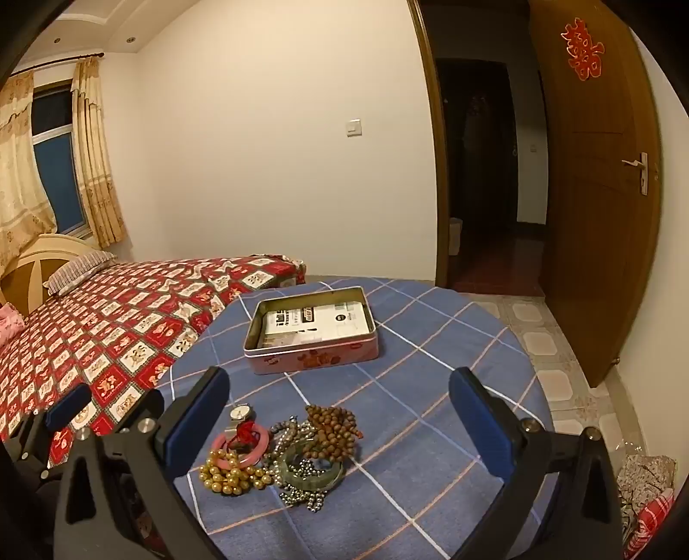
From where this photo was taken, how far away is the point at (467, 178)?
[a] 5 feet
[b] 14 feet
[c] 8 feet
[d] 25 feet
c
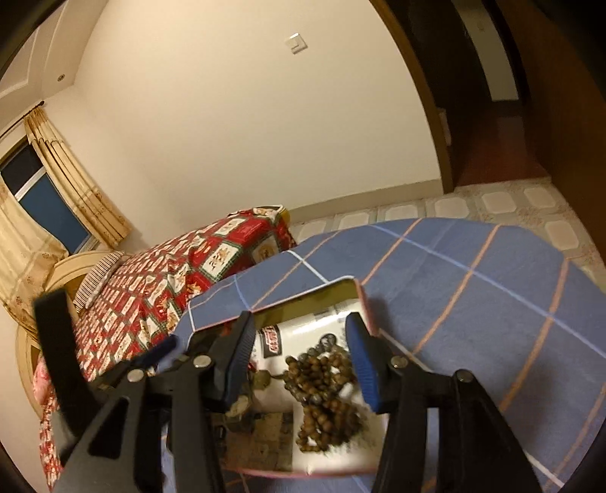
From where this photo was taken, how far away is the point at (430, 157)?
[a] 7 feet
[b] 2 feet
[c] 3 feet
c
